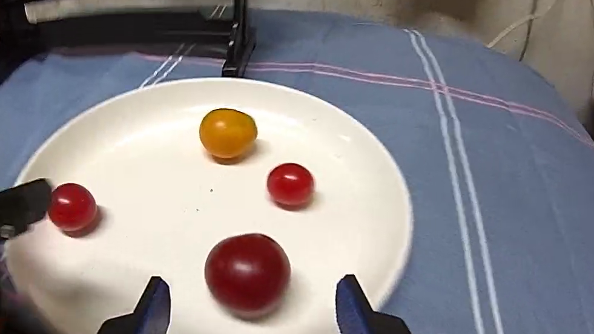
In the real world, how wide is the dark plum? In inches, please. about 1.6 in
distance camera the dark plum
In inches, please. about 6.3 in
